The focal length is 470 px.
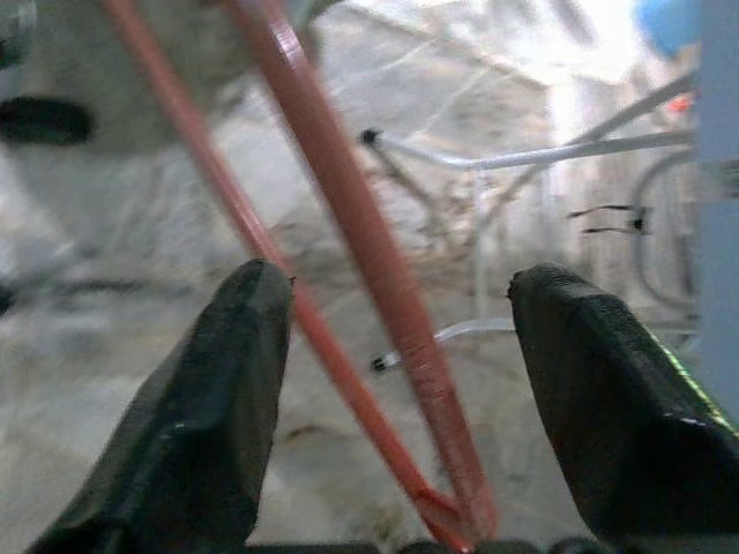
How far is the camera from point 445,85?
108.2 centimetres

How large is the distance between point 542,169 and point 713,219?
0.934m

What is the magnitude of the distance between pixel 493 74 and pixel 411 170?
0.363 m

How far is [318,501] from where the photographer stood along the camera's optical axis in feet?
2.936

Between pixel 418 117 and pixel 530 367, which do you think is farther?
pixel 418 117

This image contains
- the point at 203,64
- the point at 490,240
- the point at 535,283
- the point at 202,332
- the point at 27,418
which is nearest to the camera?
the point at 202,332

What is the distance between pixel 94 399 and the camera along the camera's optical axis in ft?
2.426

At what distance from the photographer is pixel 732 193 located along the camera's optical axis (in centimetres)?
33.6

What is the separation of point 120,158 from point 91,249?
0.165m

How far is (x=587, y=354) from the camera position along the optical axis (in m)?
0.069

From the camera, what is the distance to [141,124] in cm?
82.0

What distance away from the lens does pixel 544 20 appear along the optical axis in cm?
125.6

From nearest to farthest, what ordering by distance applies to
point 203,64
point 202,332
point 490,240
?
point 202,332
point 203,64
point 490,240

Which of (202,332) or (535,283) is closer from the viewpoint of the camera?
(202,332)

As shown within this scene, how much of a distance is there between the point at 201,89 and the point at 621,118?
726mm

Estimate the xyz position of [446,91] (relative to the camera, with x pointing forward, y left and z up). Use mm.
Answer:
(1083, -181, 416)

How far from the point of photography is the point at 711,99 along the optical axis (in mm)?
346

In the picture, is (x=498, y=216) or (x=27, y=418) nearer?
(x=27, y=418)

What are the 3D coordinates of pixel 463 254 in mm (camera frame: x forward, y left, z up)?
(1098, -223, 40)

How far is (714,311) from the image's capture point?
1.115 ft

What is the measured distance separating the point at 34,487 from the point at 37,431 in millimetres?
83

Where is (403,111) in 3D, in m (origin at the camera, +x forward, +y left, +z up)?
(1.023, -0.077, 0.350)

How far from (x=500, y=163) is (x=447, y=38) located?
0.381 meters
